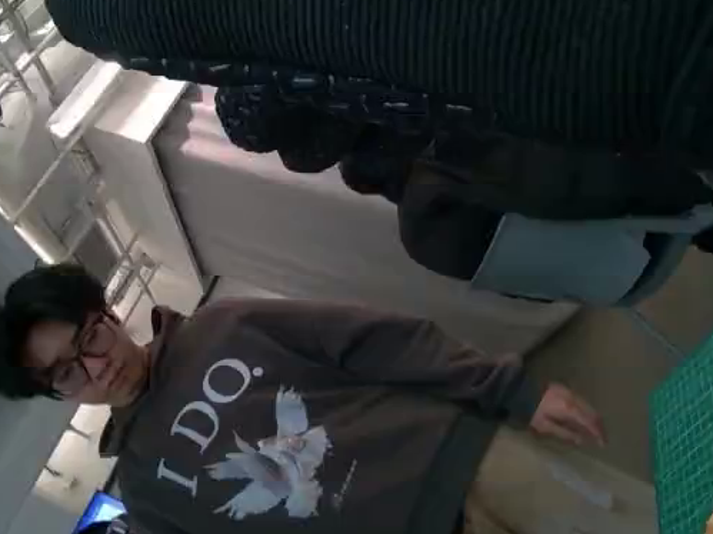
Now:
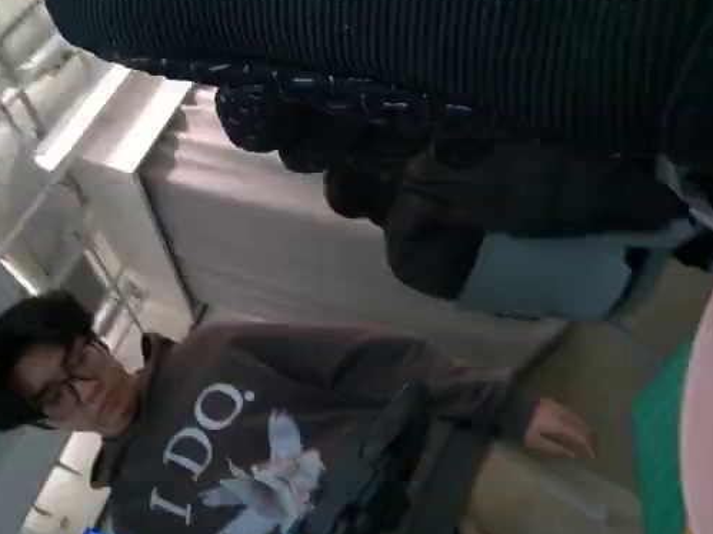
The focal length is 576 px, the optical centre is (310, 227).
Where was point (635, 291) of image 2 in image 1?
[652, 278]
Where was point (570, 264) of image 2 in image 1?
[587, 248]
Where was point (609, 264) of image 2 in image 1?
[627, 250]
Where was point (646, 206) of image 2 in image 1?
[669, 191]
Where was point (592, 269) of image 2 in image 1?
[609, 253]
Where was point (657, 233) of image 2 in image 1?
[680, 219]
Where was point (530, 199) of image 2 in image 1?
[549, 180]
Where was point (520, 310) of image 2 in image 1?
[533, 293]
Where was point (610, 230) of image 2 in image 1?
[630, 215]
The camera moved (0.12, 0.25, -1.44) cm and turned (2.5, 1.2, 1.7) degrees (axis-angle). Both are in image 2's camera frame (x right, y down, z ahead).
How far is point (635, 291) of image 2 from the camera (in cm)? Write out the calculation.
In image 1: (652, 278)
Lens distortion: small
With the camera's turn undone = (652, 278) rotated by (-2.5, -1.2, -1.7) degrees = (639, 293)
Shift in x = 639 - 635 = 4 px, too small to triangulate
Estimated depth ≈ 138.8 cm
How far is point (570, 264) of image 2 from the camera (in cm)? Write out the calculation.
In image 1: (587, 248)
Lens distortion: small
With the camera's turn undone = (587, 248) rotated by (-2.5, -1.2, -1.7) degrees = (574, 265)
Shift in x = 574 - 570 = 4 px, too small to triangulate
Estimated depth ≈ 132.3 cm
